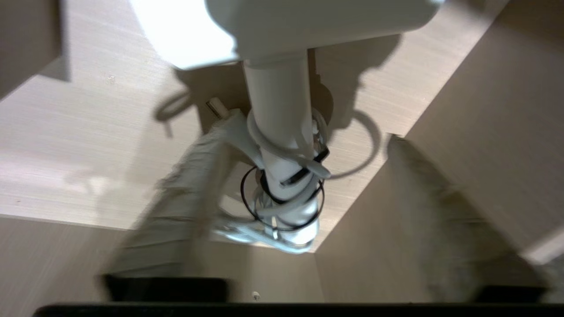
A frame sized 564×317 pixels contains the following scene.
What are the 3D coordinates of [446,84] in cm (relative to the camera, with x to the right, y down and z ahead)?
(11.4, -5.3, 19.7)

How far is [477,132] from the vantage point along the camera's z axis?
0.573ft

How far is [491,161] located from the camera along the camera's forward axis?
16.5 cm

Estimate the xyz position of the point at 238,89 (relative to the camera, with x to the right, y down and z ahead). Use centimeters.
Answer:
(-2.8, -4.3, 17.5)

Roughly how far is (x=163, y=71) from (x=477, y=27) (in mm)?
188

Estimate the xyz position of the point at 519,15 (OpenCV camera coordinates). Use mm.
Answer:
(132, -81, 157)

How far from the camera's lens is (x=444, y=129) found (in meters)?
0.195

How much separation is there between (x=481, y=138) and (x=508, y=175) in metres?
0.027

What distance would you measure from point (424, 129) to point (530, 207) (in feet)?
0.274

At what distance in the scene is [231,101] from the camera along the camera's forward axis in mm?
179

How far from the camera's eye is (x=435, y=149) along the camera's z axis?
0.200 meters

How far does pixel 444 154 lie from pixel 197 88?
0.551 ft

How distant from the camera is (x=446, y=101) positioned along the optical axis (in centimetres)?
19.6

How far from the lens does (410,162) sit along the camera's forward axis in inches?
4.15

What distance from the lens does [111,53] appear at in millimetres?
149

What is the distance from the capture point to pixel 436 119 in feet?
0.658
